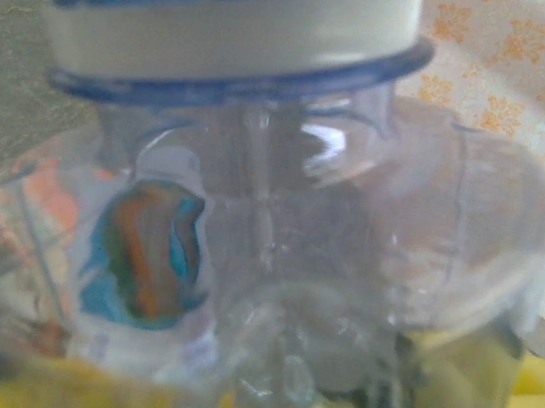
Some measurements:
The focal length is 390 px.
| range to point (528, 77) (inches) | 19 |
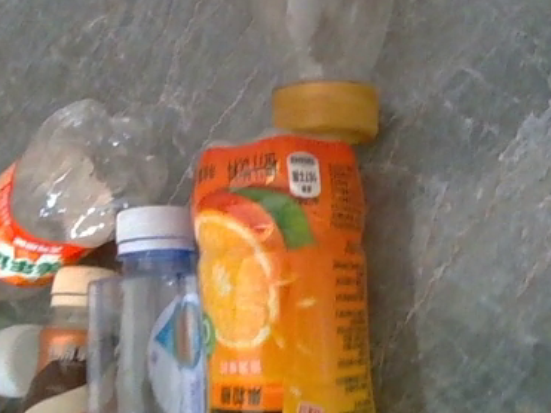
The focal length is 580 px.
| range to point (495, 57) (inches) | 9 |
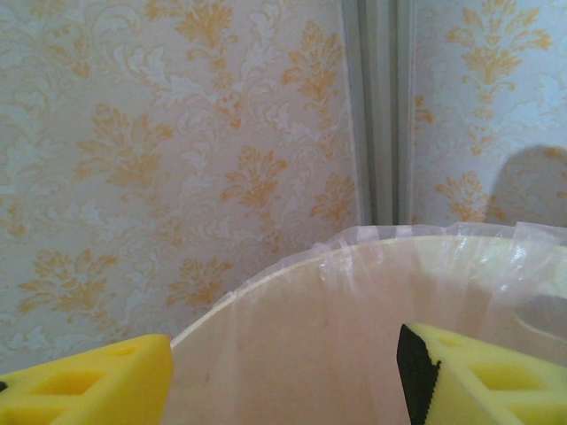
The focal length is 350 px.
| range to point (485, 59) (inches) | 8 |
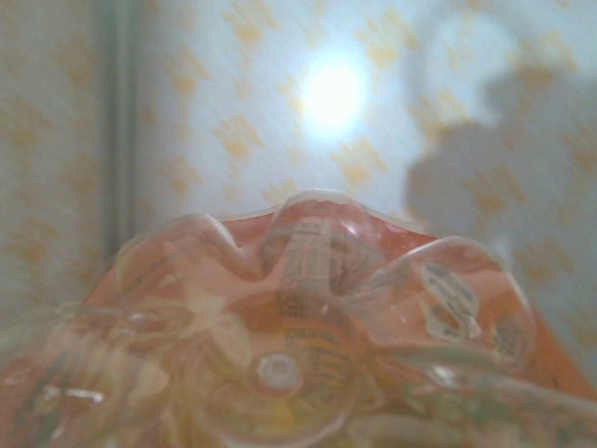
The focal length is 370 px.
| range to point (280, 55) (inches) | 16 |
